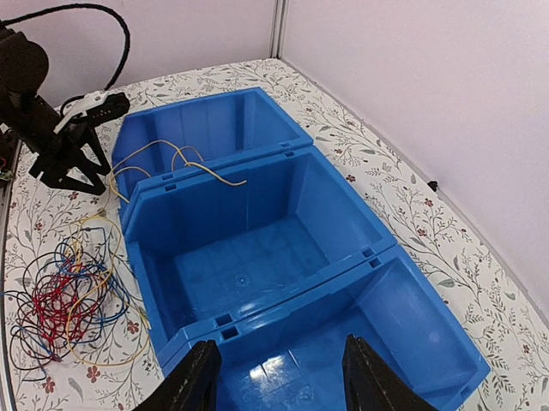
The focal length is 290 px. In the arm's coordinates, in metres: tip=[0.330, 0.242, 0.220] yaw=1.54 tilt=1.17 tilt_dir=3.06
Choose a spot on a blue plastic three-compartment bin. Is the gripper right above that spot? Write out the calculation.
Blue plastic three-compartment bin: at (277, 265)
Going straight down, the gripper lands at: (254, 394)
Error right in the image: about 0.025 m
Error up in the image: about 0.155 m
Image right, in the arm's axes = (cos(yaw), sin(yaw)) = (cos(1.54), sin(1.54)) = (0.031, 1.000)
Image up, in the arm's axes = (-sin(yaw), cos(yaw)) = (-1.000, 0.031)
Move = error right * image right + error up * image up = 0.025 * (0.031, 1.000) + 0.155 * (-1.000, 0.031) = (-0.154, 0.030) m
Target = tip + move = (0.330, 0.242) + (-0.154, 0.030) = (0.176, 0.272) m
Length of the move = sqrt((-0.154)^2 + 0.030^2) = 0.157 m
Lined up (within 0.02 m)? 0.157 >= 0.02, so no
